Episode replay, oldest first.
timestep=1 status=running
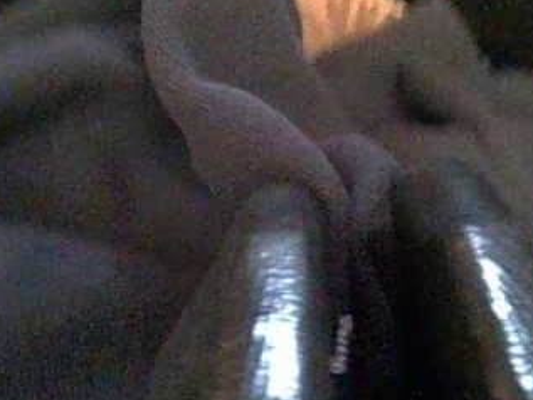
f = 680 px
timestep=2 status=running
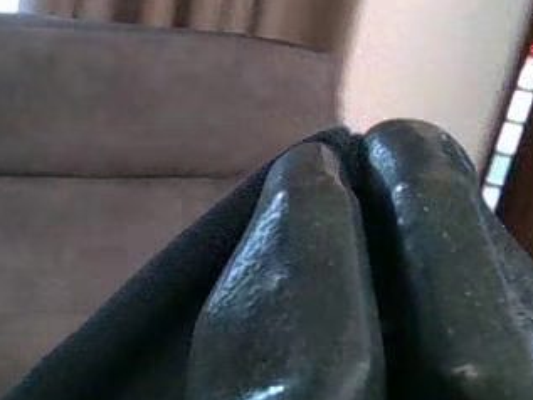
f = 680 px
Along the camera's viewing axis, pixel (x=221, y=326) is 6.5 cm out.
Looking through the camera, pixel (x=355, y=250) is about 6.6 cm away.
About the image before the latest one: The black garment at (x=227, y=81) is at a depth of 11.4 cm.
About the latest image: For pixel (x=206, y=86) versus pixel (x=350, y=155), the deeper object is pixel (x=206, y=86).
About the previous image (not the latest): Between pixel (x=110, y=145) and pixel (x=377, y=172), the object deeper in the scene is pixel (x=110, y=145).
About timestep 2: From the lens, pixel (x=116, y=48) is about 88.5 cm away.
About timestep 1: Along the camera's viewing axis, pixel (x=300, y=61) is 12.5 cm out.
